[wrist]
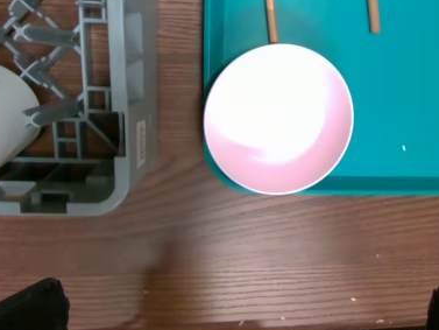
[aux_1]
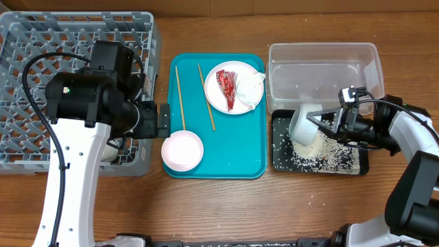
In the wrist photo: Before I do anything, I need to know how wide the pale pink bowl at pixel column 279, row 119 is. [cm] 11.9
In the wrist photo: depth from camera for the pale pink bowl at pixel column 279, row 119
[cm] 33.4
